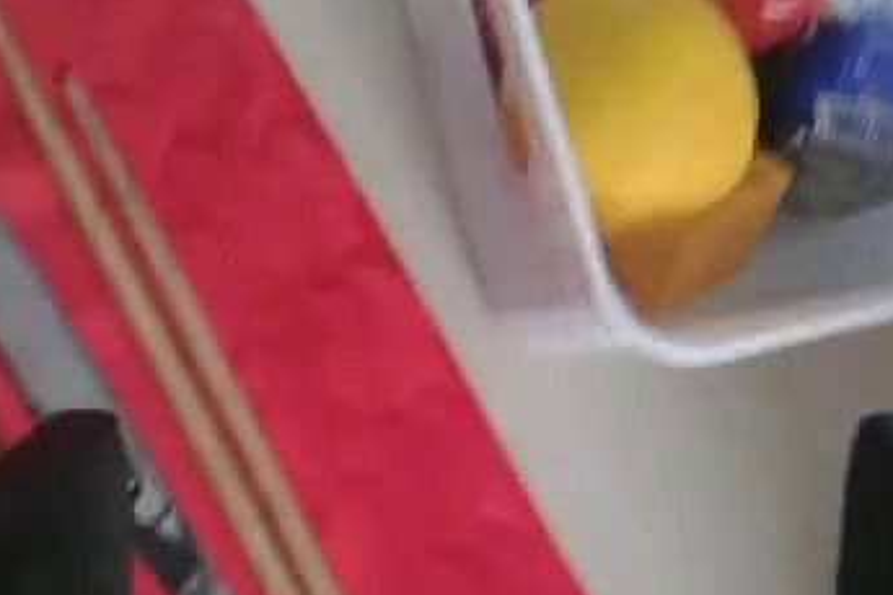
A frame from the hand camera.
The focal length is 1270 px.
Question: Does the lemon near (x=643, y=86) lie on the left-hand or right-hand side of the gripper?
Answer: To line up with the lemon near (x=643, y=86), the gripper must shift right.

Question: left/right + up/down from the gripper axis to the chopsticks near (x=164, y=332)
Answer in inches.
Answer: In the end effector's frame, pointing the fingers straight at the chopsticks near (x=164, y=332) calls for a shift of 2.8 in to the left and 2.5 in down.

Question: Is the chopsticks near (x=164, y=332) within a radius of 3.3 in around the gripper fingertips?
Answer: No.

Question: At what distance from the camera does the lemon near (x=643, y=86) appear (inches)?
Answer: Along the camera's viewing axis, the lemon near (x=643, y=86) is 10.2 in out.

